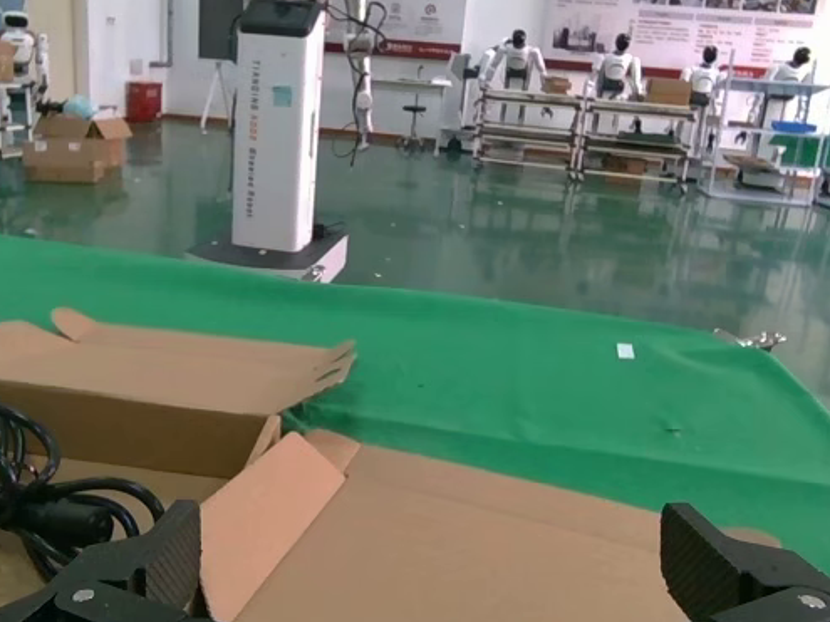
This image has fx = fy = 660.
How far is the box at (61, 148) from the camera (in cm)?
468.7
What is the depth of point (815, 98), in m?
5.61
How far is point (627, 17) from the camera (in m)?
6.14
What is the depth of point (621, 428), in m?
0.55
